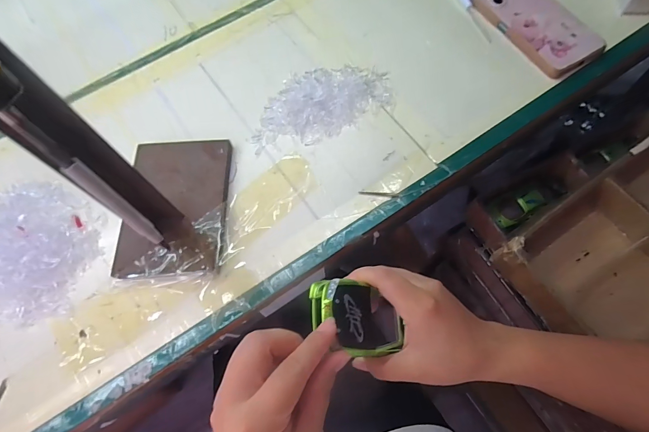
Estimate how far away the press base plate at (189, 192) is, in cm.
34.3
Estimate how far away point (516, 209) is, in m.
0.451
